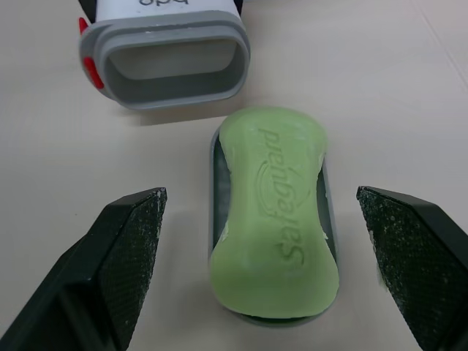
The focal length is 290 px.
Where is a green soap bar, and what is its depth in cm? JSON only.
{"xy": [274, 231], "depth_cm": 9.8}
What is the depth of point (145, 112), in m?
0.153
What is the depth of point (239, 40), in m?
0.113
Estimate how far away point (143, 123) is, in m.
0.150
